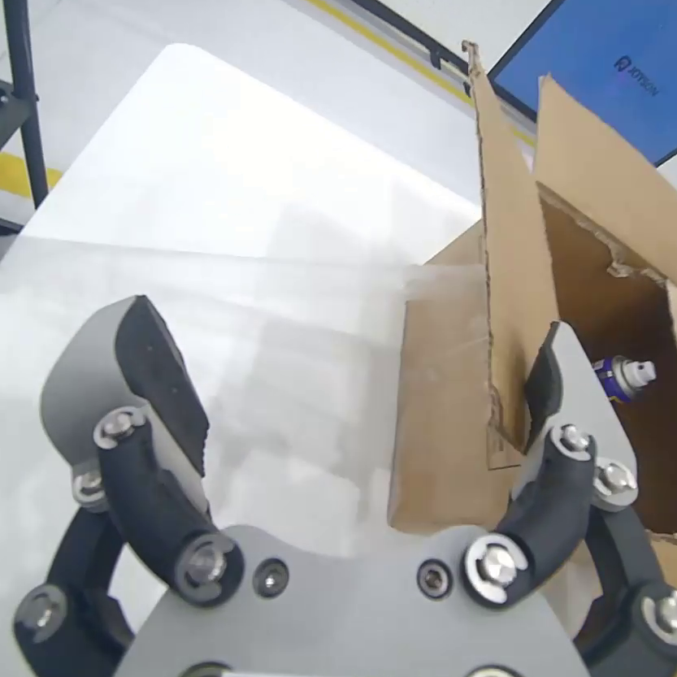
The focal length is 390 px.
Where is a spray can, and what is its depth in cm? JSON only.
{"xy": [616, 376], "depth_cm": 35.2}
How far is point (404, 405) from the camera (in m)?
0.33
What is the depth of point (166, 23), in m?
1.27
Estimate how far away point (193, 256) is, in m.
0.30
